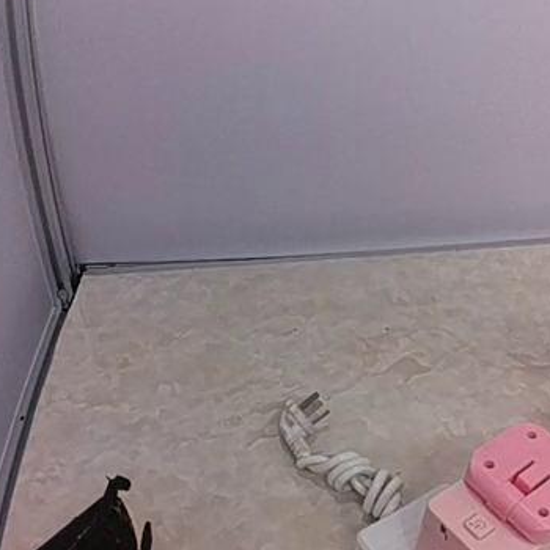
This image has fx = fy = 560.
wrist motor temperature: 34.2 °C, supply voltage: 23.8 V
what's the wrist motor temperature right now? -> the wrist motor is at 34.2 °c.
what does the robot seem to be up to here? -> probably handling a power plug
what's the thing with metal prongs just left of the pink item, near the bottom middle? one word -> plug
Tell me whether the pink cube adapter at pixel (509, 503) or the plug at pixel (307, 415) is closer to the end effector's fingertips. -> pink cube adapter
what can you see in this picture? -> there's a white power cord with a plug, a pink and white boxy thing, a black gripper tip, a marbled surface and pale panels with metal edging.
